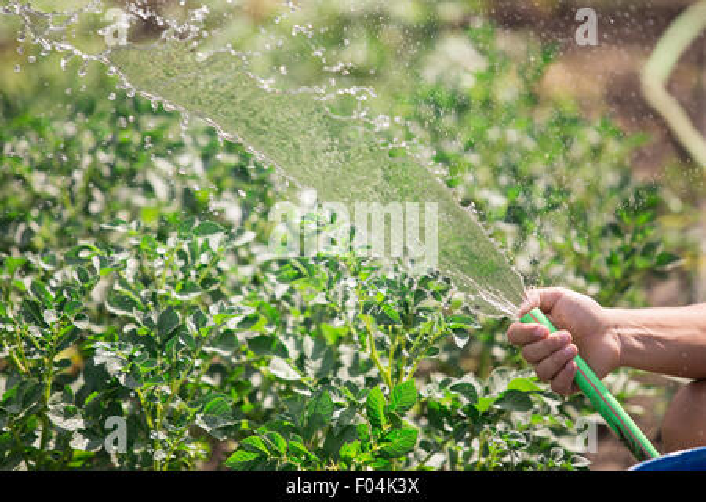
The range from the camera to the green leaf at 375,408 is 1.132 m.
